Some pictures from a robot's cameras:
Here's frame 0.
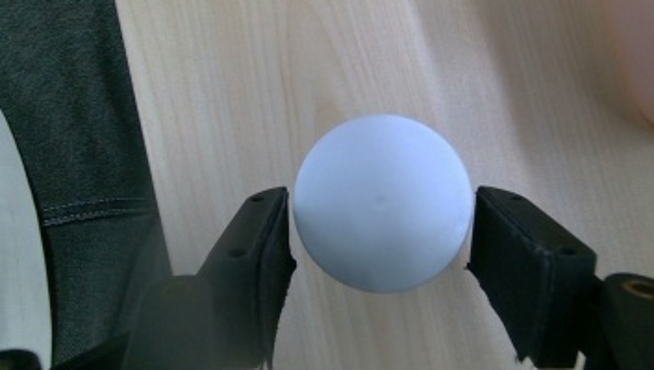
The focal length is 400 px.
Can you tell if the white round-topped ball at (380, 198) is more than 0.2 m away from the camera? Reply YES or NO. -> NO.
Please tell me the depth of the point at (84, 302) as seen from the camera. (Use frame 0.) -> Depth: 0.237 m.
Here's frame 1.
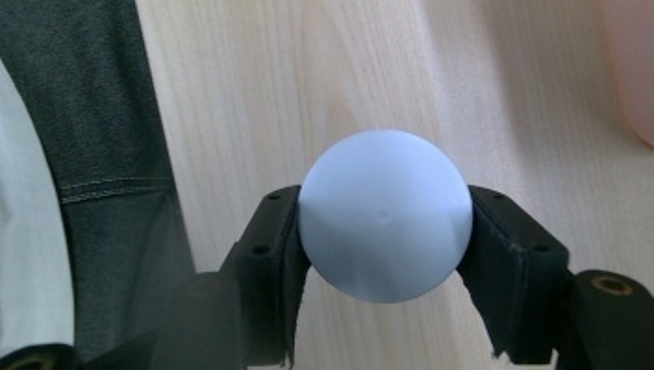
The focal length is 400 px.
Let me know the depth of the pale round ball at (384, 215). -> I'd say 0.080 m.
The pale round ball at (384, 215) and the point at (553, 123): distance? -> They're about 0.101 m apart.
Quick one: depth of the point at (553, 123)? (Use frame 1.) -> Approximately 0.145 m.
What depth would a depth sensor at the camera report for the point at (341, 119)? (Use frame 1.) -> Estimated at 0.158 m.
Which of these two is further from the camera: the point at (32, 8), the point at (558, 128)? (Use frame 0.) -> The point at (32, 8) is more distant.
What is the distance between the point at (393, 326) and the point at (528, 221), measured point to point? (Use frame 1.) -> ~0.095 m
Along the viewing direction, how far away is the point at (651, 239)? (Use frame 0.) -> Roughly 0.128 m.
